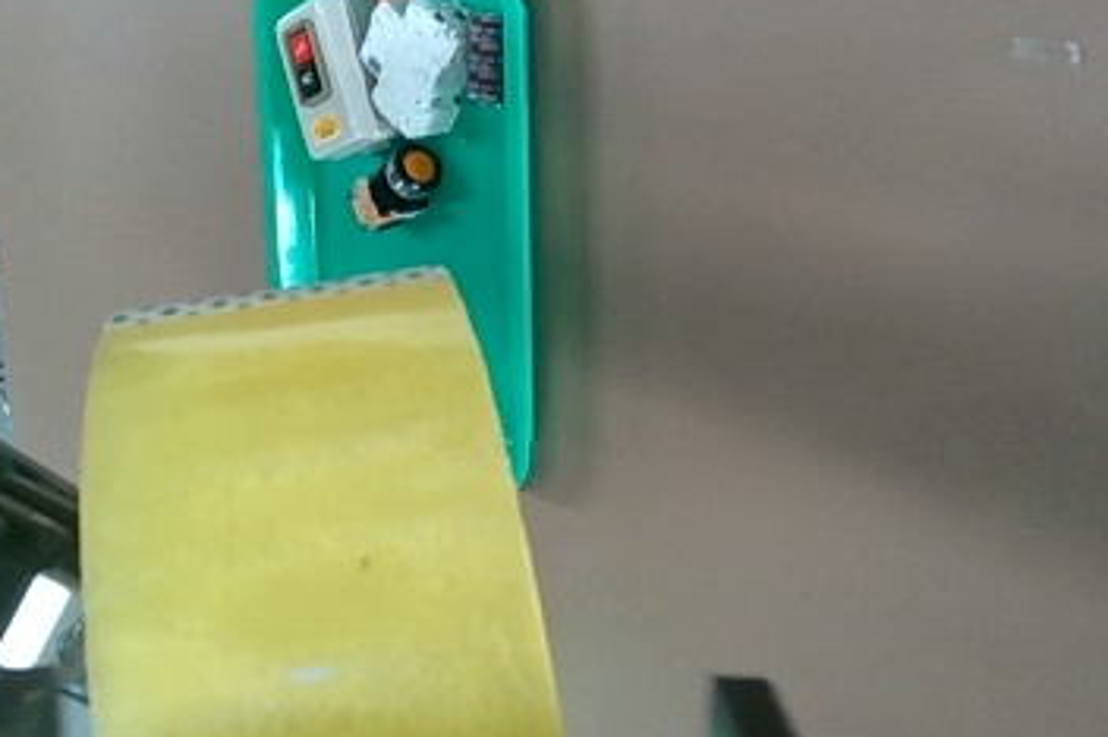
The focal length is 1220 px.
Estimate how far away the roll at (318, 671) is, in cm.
14.6
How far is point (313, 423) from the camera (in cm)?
16.0
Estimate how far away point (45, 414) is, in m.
1.35
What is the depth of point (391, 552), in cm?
15.0
